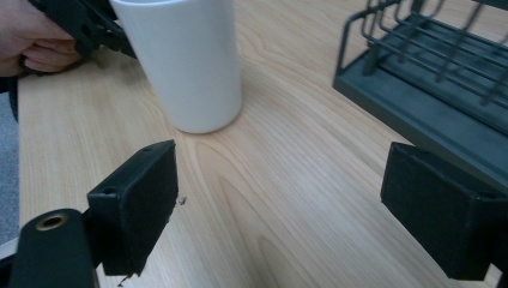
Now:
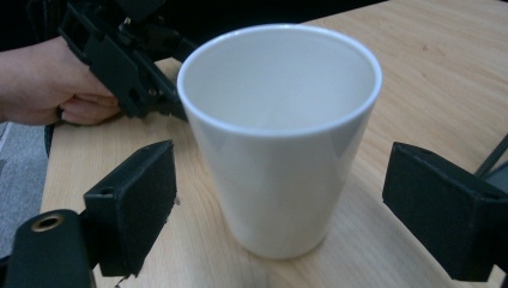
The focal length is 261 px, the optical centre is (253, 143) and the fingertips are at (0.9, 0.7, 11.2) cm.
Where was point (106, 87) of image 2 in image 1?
[61, 28]
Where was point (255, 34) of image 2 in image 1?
out of view
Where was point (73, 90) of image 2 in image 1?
[33, 36]
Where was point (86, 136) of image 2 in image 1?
[50, 82]
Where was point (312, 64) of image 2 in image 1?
out of view
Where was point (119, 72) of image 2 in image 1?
[70, 14]
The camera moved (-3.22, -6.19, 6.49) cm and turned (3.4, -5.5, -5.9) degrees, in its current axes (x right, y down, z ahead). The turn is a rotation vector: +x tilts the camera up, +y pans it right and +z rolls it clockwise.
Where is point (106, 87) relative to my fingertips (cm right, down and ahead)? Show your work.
Same point in image 1: (61, 28)
Lens distortion: small
With the camera's turn undone = (61, 28) rotated by (-3.4, 5.5, 5.9) degrees = (112, 36)
Parallax in y = 36 - 87 = -51 px
Pixels from centre = 36 - 143 = -107 px
Depth = (focal length × move down - pixels from centre × move ahead) / parallax = (261 × (-6.19) - (-107) × 6.49) / (-51) = (-1615.59 - (-694.43)) / (-51) = -921.16 / (-51) = 18.1 cm
Right of the camera ≈ -10.3 cm
Down from the camera ≈ -4.0 cm
From the fingertips = (right, down, depth) - fingertips = (-10.3, -4.0, 18.1) - (0.9, 0.7, 11.2) = (-11.2, -4.7, 6.9) cm
If I closed now, would that point be between the fingertips? no
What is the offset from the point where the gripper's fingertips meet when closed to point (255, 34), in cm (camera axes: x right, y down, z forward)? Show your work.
Same point in image 1: out of view, so can't triangulate
Depth by eye ≈ 11.9 cm
Right of the camera = (x - centre x) × depth / focal length = (255 - 253) × 11.9 / 261 = 0.1 cm
Down from the camera = (y - centre y) × depth / focal length = (34 - 143) × 11.9 / 261 = -5.0 cm
From the fingertips = (right, down, depth) - fingertips = (0.1, -5.0, 11.9) - (0.9, 0.7, 11.2) = (-0.8, -5.7, 0.7) cm
If I closed now, would that point be between the fingertips? no
